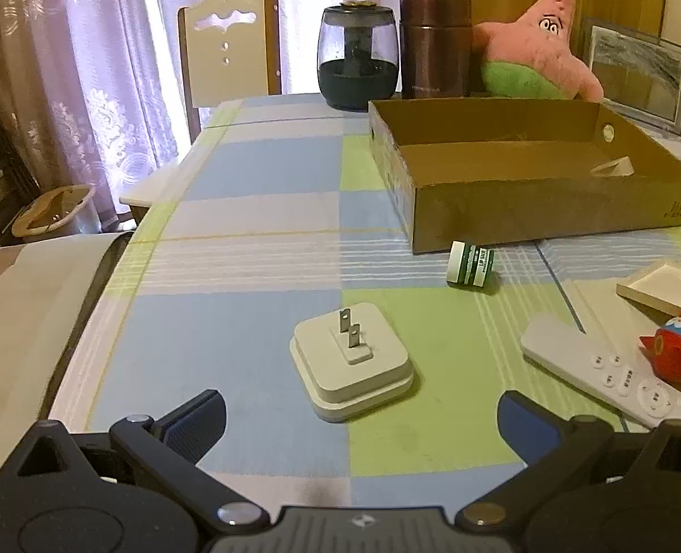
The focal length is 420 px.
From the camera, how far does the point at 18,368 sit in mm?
598

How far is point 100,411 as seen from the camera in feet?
0.785

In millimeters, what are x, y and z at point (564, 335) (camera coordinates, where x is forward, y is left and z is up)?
(244, -146, -38)

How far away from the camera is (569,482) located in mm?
65

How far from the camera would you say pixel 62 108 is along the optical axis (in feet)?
4.567

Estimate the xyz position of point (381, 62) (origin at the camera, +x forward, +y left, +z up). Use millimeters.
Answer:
(575, -58, 325)

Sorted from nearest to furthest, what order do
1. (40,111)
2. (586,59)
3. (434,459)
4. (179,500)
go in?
(179,500), (434,459), (586,59), (40,111)

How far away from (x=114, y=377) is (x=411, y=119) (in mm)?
412

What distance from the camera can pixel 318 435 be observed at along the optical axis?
0.741 feet

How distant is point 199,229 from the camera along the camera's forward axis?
1.266 feet

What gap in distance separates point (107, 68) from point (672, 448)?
5.935 feet

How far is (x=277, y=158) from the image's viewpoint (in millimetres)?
489

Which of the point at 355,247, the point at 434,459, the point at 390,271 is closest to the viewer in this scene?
the point at 434,459

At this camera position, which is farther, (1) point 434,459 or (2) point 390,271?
(2) point 390,271

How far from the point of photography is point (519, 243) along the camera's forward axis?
1.137ft

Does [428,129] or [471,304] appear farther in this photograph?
[428,129]

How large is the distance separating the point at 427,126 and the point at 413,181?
21.1 centimetres

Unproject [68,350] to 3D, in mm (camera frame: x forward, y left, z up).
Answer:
(648, 506, -130)

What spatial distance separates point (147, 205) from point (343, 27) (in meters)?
0.817

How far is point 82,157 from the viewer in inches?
61.49

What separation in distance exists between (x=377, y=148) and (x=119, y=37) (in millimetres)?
1420

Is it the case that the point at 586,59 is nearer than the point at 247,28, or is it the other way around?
the point at 586,59

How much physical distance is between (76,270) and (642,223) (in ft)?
3.308
